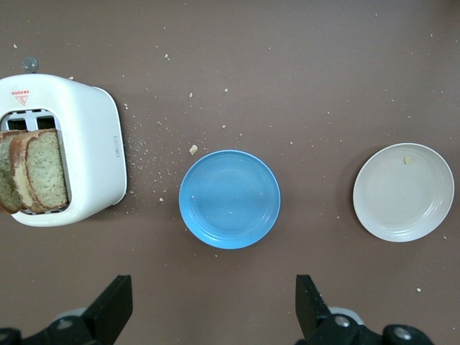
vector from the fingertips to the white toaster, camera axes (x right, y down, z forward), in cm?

[-26.3, -16.6, 22.0]

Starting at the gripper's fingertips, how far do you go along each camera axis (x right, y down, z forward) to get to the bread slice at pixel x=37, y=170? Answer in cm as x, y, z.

[-24.2, -6.9, 19.3]

